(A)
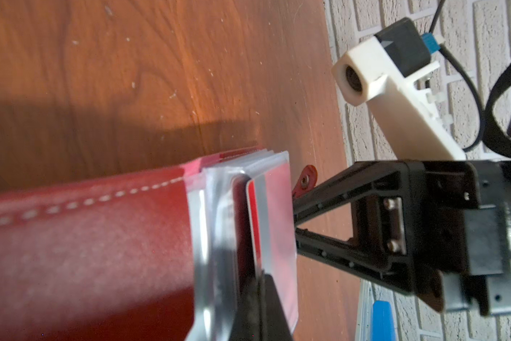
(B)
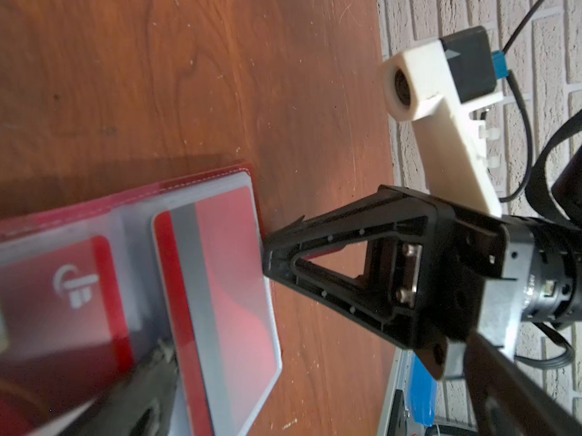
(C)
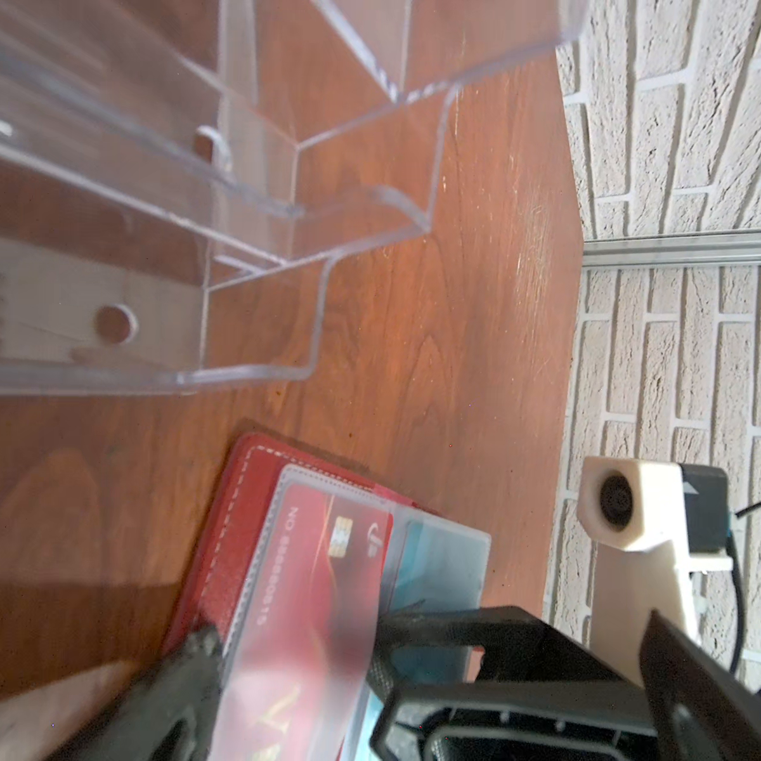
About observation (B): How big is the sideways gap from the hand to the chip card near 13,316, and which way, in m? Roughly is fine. 0.07 meters left.
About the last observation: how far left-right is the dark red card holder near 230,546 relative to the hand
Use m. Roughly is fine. 0.05 meters left.
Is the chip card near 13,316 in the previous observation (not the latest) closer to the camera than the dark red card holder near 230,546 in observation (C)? Yes.
